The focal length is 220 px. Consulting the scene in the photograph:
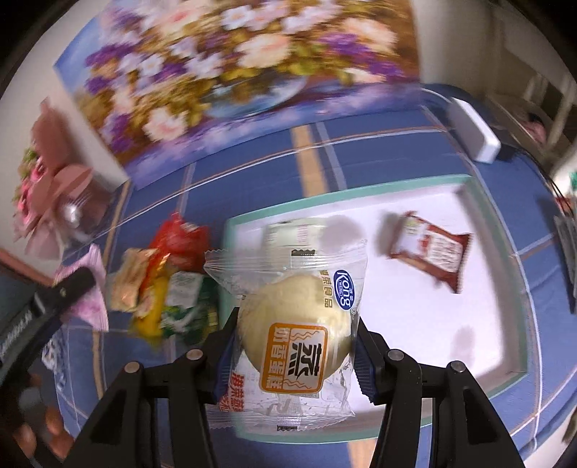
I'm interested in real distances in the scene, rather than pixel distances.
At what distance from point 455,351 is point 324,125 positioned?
35.4 cm

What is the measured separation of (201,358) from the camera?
7.2cm

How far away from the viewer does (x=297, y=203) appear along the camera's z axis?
0.755 ft

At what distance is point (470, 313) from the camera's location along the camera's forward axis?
163mm

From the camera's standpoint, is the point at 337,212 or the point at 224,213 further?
the point at 224,213

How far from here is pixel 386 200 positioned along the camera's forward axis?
0.23 metres

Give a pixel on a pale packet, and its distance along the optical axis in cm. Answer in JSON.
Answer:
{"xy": [289, 230], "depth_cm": 22.7}

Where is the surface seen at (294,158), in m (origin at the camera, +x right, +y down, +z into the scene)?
(0.003, -0.135, 0.295)

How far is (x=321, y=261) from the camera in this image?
0.344ft

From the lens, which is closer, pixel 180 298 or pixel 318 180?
pixel 180 298

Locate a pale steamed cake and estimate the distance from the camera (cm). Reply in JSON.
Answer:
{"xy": [294, 324], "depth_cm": 8.5}

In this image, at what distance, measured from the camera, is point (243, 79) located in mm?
248

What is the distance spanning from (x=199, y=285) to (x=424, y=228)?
0.738ft

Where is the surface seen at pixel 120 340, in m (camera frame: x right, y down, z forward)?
(-0.280, 0.142, 0.260)

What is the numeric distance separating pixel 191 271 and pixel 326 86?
0.33m

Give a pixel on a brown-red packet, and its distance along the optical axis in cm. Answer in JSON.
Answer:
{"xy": [433, 252], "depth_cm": 17.4}

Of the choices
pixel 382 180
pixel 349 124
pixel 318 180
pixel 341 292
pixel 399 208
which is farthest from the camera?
pixel 349 124

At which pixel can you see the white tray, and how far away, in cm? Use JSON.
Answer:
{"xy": [451, 324], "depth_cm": 16.7}

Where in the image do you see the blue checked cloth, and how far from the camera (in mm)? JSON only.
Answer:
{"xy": [361, 155], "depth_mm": 269}

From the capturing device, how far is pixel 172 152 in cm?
33.6

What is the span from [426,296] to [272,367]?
0.17m

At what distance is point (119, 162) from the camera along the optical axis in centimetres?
32.2
